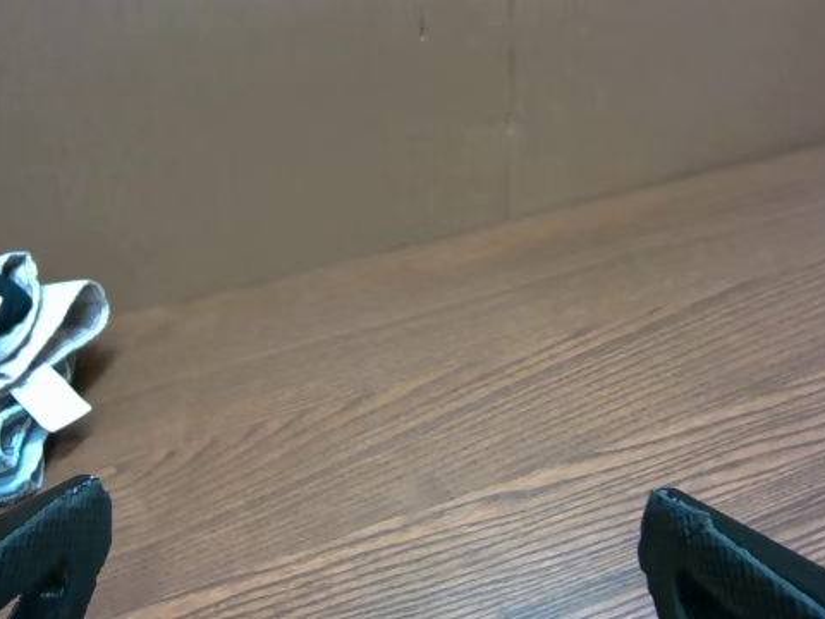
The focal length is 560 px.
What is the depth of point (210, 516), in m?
0.329
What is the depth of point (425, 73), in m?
0.563
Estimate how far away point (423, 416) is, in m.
0.384
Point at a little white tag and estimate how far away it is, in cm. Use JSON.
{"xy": [55, 404], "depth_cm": 39.1}
